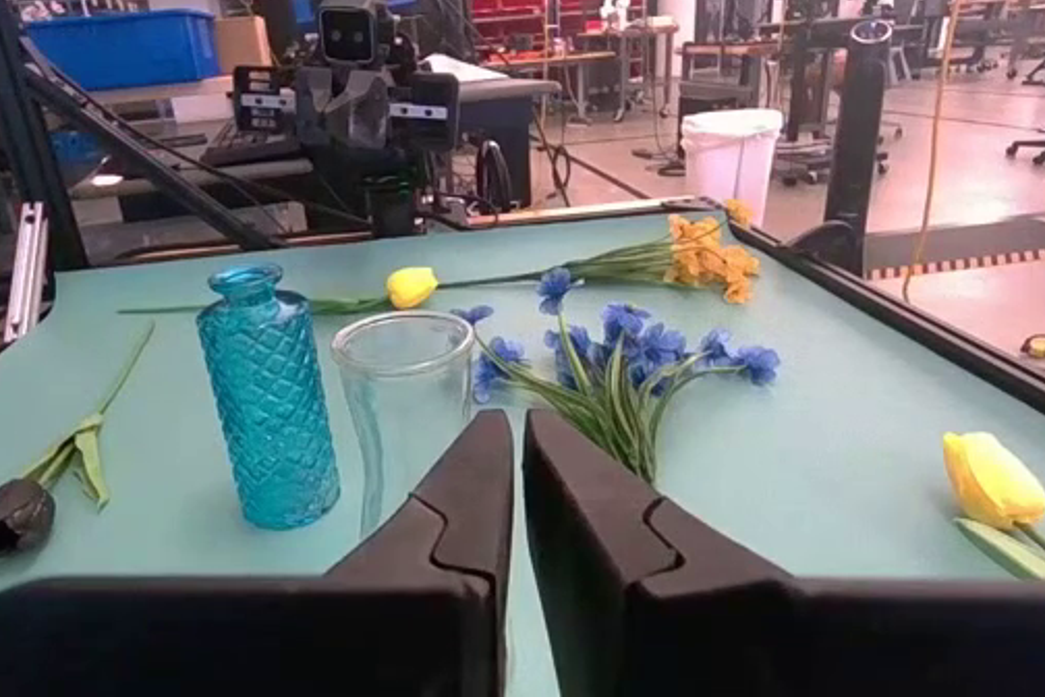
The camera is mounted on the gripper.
Which side of centre, left or right, is the only one the leaf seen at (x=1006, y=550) is present in?
A. left B. right
Answer: B
If the leaf swapped spots with whatever lies at the centre of the frame, would the centre item head left or right?
A. right B. left
Answer: A
